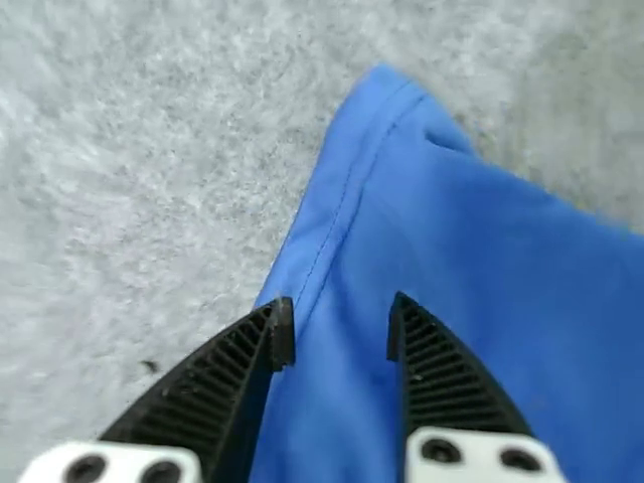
By my estimate, the spot at pixel (191,221) is 15.6 cm from the camera.
The 3D distance between the spot at pixel (486,104) and the spot at pixel (524,111) comes to 1.3 cm.
From the viewpoint of this photo, the spot at pixel (462,452) is 7.3 cm away.
The depth of the spot at pixel (524,111) is 14.8 cm.
Between the spot at pixel (236,342) and the spot at pixel (52,237), the more distant from the lens is the spot at pixel (52,237).
From where the picture was taken, the spot at pixel (244,285) is about 16.2 cm away.
The camera is separated from the spot at pixel (486,104) by 14.7 cm.
